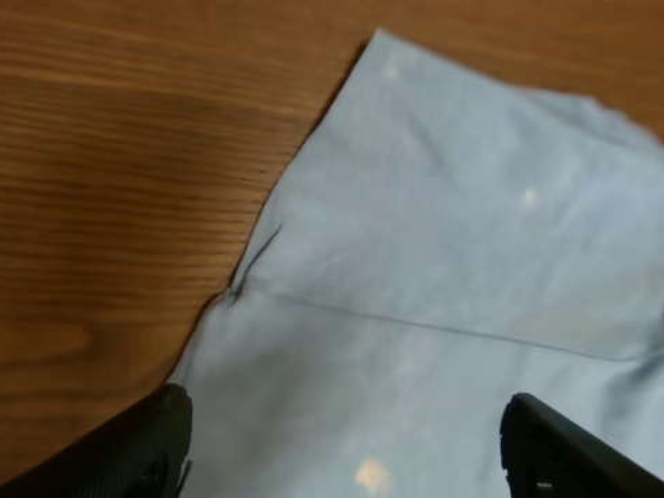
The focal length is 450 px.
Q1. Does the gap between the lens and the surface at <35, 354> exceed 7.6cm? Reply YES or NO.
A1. YES

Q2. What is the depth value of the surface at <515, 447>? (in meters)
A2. 0.087m

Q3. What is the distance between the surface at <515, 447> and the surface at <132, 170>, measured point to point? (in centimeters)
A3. 15.7cm

